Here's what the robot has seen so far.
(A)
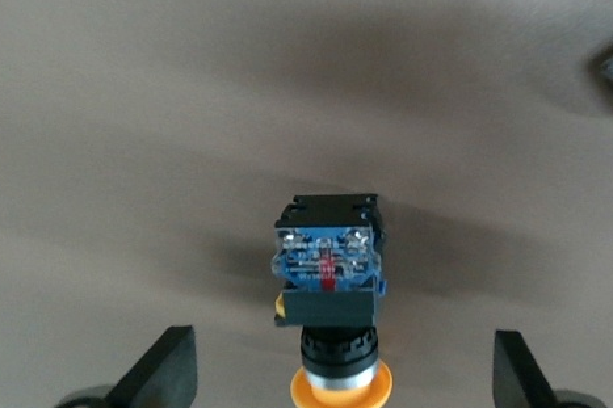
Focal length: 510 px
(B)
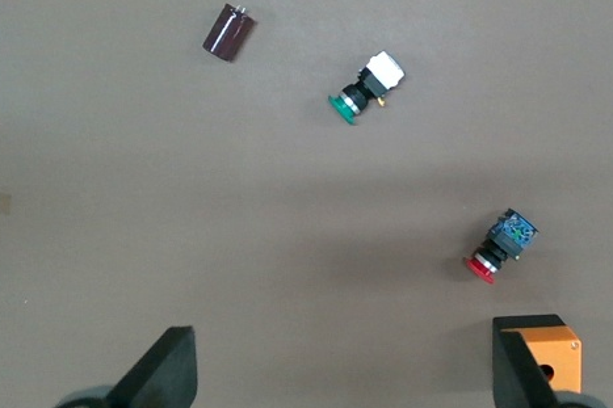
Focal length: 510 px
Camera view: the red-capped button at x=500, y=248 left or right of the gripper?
Right.
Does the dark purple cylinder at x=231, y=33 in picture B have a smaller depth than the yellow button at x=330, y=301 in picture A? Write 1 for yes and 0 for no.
0
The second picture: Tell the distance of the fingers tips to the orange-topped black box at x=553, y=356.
42 centimeters.
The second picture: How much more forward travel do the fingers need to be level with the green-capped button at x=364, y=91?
37 centimeters.
